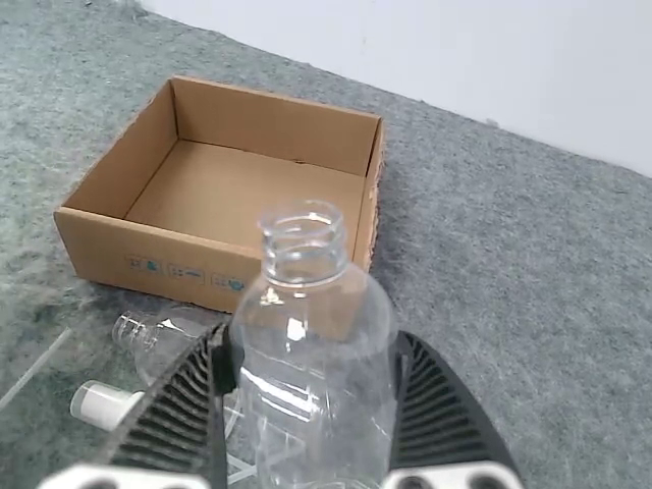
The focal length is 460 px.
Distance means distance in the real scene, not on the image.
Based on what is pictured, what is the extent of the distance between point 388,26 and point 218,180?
0.703 feet

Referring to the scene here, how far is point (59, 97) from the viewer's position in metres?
0.363

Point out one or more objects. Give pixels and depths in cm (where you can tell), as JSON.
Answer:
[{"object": "cardboard box", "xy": [154, 259], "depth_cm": 22.8}, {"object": "open clear bottle", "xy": [306, 307]}]

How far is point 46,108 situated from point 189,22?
0.186 m

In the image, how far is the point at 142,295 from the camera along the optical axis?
25.4cm

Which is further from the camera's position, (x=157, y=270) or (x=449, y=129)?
(x=449, y=129)

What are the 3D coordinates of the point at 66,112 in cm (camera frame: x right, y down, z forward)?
(-20.6, -10.1, 35.2)

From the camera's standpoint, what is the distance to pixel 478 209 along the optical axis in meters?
0.341

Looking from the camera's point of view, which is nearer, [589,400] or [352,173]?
[589,400]

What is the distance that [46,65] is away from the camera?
0.389 meters

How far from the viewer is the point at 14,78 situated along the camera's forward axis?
14.64 inches

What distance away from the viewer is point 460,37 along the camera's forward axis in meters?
0.392

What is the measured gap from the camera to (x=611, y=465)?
0.749 ft

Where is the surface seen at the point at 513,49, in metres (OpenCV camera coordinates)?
(0.148, -0.163, 0.383)

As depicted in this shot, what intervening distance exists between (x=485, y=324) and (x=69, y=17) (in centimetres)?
47.4

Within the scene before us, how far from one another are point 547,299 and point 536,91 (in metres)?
0.200

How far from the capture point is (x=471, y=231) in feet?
1.066

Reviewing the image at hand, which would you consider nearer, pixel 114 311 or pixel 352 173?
pixel 114 311
